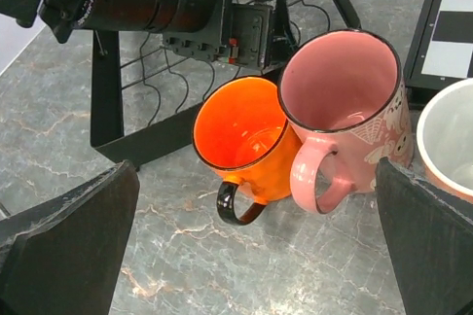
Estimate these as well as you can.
Which side edge of the image does the orange cup at x=245, y=140 manage to be nearer to than the coral-patterned cup at x=343, y=101, left or right? Return JSON.
Answer:
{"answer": "left"}
Keeping the orange cup at x=245, y=140 visible while masking the coral-patterned cup at x=343, y=101, from which side of the image should a card slide in: left or right? Return JSON.
Answer:
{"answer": "right"}
